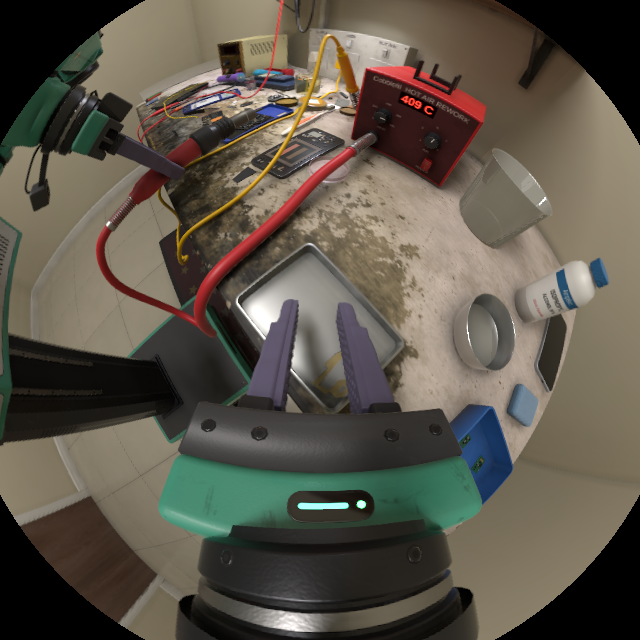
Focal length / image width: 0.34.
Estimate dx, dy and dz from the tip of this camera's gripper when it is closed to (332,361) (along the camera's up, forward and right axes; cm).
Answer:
(-4.3, 1.9, 1.3)

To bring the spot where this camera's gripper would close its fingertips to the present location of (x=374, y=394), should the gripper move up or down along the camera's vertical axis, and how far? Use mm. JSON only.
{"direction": "down", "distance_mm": 36}

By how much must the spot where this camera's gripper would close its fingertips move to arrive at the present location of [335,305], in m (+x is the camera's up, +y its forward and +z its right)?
(0.006, 0.032, 0.016)

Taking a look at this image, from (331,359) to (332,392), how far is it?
0.094ft

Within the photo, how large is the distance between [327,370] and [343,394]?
25 mm

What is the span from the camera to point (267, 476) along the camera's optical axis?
1.62 inches

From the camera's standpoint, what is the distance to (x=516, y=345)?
0.21 m

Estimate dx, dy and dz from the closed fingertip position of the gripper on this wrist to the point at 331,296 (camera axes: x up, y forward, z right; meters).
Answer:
(0.015, 0.034, 0.012)

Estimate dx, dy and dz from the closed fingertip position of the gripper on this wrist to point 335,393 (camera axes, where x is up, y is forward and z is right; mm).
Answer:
(-70, 13, 15)

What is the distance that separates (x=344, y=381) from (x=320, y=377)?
0.02 meters

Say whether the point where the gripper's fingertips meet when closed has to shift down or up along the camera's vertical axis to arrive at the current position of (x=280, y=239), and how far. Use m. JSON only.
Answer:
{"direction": "up", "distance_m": 0.076}

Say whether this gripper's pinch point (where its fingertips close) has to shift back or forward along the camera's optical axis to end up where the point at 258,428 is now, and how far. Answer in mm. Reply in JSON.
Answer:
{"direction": "back", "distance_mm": 114}

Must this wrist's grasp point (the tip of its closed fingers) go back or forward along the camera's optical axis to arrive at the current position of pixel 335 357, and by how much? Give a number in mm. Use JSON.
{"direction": "forward", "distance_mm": 20}

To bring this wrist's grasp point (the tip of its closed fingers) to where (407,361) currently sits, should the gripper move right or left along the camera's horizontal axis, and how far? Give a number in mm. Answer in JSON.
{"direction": "right", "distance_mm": 85}

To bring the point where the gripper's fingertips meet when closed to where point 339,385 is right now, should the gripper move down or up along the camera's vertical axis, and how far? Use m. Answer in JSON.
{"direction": "down", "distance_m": 0.063}

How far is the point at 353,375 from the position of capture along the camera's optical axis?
96 millimetres

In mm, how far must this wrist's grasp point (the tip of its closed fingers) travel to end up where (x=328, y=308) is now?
33

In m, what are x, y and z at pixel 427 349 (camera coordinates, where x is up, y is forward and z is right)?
(-0.029, 0.199, 0.107)

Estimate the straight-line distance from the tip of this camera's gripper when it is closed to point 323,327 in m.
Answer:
0.03

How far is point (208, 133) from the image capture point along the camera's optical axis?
178mm
